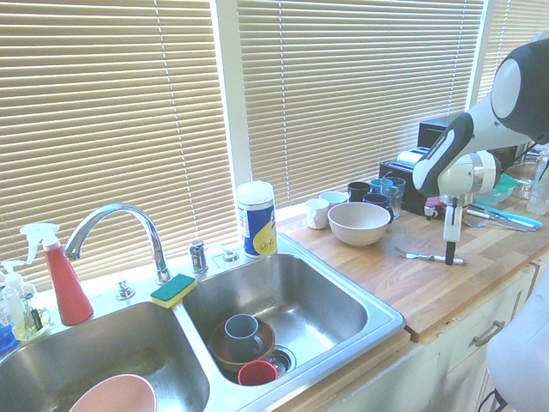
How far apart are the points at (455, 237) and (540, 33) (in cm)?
48.2
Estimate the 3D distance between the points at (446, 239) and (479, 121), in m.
0.350
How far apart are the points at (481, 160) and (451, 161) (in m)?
0.118
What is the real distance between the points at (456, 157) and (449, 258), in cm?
36.1
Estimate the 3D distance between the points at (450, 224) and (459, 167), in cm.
15.7
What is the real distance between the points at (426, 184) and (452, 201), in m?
0.151
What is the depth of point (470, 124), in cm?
58.9
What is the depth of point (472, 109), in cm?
59.8
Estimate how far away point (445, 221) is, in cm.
82.4
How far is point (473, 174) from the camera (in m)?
0.727
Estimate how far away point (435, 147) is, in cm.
69.0
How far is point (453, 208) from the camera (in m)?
0.809
